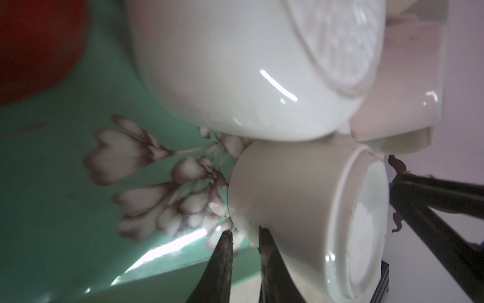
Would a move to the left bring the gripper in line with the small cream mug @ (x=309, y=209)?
no

